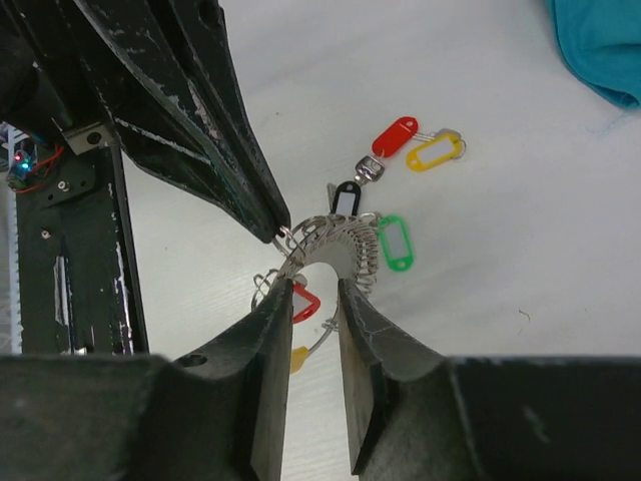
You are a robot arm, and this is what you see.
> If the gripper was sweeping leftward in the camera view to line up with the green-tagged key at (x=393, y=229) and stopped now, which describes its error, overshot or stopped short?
overshot
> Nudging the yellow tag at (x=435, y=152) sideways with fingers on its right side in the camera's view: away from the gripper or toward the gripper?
toward the gripper
